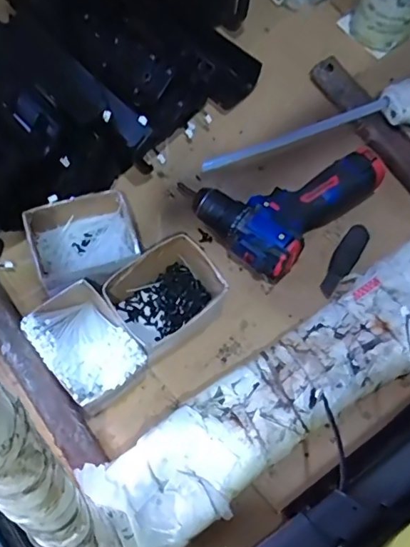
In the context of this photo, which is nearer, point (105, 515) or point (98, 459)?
point (105, 515)

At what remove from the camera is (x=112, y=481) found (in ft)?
1.583

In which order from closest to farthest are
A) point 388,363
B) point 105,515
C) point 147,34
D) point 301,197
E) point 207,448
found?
point 105,515 < point 207,448 < point 388,363 < point 301,197 < point 147,34

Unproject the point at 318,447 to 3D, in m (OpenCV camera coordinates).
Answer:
(0.129, 0.198, 0.576)

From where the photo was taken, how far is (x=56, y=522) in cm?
33.2

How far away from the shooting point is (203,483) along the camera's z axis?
49.4 centimetres

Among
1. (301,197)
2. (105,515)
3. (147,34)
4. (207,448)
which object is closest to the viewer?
(105,515)

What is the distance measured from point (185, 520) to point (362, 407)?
25.0 cm

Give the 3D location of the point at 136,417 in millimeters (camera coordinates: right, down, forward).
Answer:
(-79, 166, 572)

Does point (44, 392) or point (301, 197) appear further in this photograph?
point (301, 197)

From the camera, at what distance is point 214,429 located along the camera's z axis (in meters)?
0.528

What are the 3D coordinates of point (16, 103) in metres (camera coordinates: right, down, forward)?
(-0.213, -0.186, 0.597)

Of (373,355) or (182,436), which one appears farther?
(373,355)

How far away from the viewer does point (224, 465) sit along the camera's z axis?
0.508 m

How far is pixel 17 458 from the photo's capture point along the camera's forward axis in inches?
10.78

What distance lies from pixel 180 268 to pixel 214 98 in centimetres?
26.6

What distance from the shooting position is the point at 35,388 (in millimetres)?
560

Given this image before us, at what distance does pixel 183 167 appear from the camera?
2.370 ft

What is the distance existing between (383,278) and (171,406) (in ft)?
0.940

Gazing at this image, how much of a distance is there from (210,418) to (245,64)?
1.690 feet

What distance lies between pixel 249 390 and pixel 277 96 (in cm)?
54.2

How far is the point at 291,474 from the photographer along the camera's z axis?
0.564m

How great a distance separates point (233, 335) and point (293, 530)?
264 millimetres
